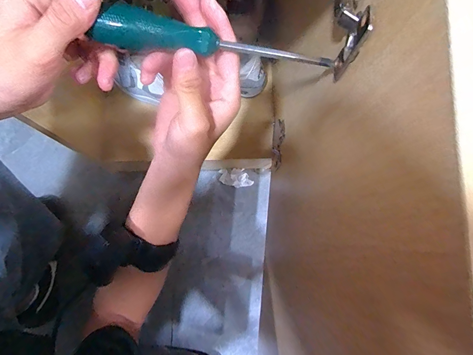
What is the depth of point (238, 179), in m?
0.676
